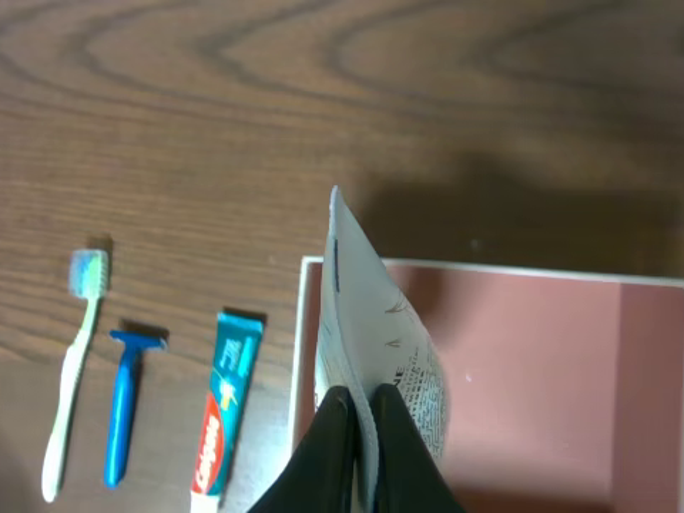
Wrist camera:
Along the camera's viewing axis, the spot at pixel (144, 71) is 14.1 in out.
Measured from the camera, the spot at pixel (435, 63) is 12.7 in away.
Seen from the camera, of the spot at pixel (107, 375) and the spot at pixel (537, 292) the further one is the spot at pixel (107, 375).
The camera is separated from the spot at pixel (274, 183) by 13.3 in.
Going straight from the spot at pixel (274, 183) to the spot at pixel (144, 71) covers 5.4 in.
